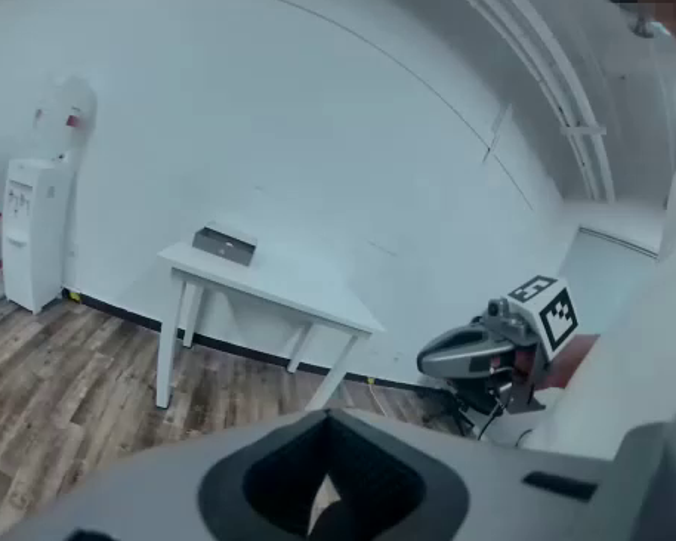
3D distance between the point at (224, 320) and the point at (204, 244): 26 inches.
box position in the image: (224, 244)
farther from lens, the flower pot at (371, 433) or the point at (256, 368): Not in the image.
